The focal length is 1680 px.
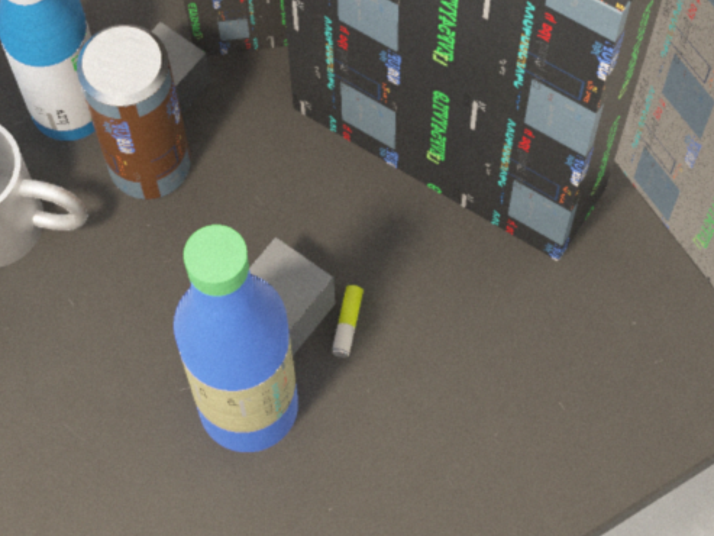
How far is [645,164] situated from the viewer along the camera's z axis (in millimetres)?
1816

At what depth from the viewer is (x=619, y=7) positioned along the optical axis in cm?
77.9

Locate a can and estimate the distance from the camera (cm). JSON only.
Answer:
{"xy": [135, 110], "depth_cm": 95.3}

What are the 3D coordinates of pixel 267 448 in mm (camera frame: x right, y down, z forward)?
(-53, 107, 1003)

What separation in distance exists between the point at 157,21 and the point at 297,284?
0.767ft

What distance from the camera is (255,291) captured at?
2.785 ft

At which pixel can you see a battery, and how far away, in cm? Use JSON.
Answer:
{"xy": [346, 320], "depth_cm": 102.2}

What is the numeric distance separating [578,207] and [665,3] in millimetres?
632

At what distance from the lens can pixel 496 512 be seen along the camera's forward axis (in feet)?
3.238

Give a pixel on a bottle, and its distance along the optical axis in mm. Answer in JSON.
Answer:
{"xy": [44, 42], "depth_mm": 974}

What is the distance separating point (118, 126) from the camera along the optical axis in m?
0.970

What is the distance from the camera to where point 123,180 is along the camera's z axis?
1.042 meters

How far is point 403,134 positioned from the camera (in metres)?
1.023

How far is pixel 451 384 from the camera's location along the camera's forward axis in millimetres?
1017

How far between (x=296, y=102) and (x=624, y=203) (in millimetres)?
217

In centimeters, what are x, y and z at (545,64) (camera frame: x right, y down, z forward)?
(9.5, -10.3, 85.6)
